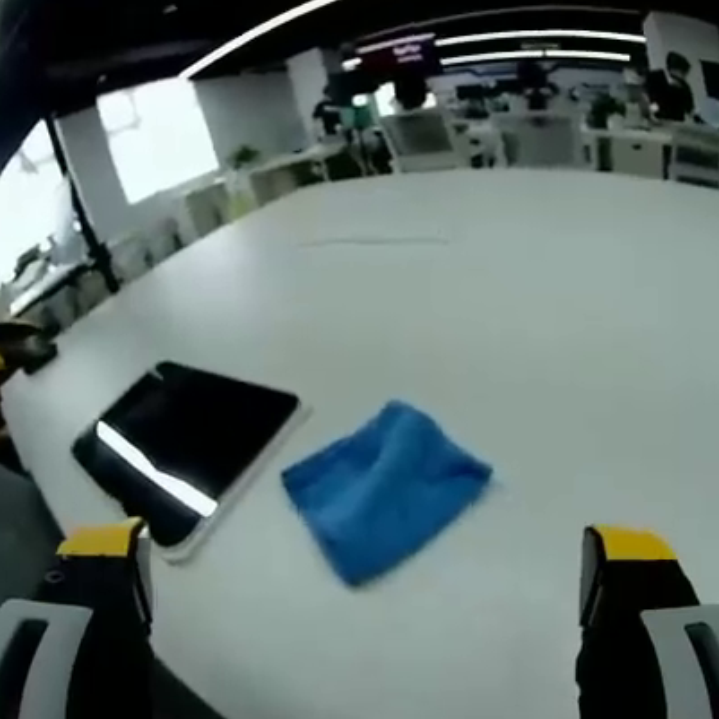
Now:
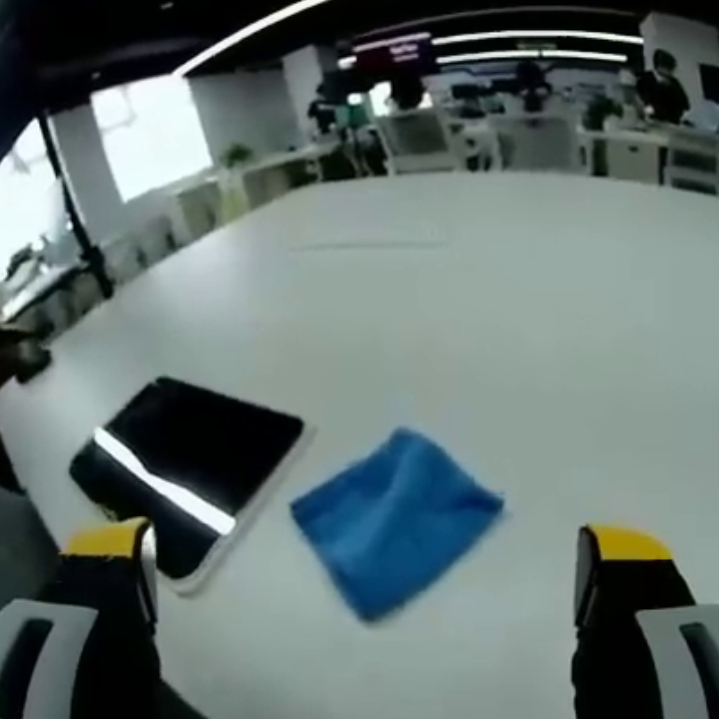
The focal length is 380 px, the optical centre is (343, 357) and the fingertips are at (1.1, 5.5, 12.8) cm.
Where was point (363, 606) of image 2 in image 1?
[349, 573]
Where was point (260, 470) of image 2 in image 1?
[254, 446]
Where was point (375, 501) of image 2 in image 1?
[364, 471]
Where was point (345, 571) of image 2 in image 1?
[331, 537]
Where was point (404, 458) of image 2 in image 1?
[394, 429]
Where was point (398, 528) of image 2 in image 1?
[387, 497]
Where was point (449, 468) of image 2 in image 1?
[439, 440]
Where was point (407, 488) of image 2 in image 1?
[397, 459]
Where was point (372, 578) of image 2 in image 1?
[358, 544]
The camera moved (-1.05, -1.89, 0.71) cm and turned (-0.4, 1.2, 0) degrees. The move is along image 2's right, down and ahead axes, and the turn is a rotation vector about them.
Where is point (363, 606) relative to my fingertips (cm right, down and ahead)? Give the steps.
In image 1: (349, 573)
Lens distortion: too large to triangulate
Depth by eye ≈ 16.1 cm
Right of the camera ≈ 1.0 cm
Down from the camera ≈ 12.5 cm
Offset = (right, down, depth) - fingertips = (1.0, 12.5, 16.1) - (1.1, 5.5, 12.8) = (-0.1, 7.0, 3.3) cm
Between the fingers? no
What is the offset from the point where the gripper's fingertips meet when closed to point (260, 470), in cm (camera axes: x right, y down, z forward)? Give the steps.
In image 1: (254, 446)
Lens distortion: too large to triangulate
Depth by eye ≈ 25.5 cm
Right of the camera ≈ -5.9 cm
Down from the camera ≈ 8.0 cm
Offset = (right, down, depth) - fingertips = (-5.9, 8.0, 25.5) - (1.1, 5.5, 12.8) = (-7.0, 2.5, 12.7) cm
Between the fingers? no
